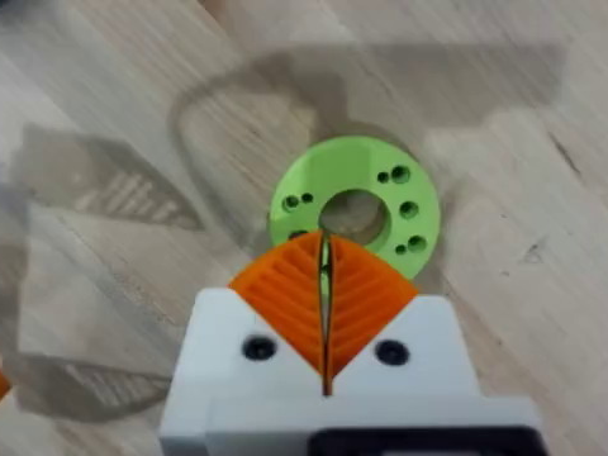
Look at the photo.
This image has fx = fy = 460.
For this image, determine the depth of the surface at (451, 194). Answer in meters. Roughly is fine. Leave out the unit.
0.25

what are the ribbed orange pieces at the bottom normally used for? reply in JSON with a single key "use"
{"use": "gripping and holding objects"}

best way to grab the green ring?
Pinch its rim with one finger in the center hole and the other against the outer edge.

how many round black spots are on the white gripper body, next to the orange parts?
There are two, one on each side.

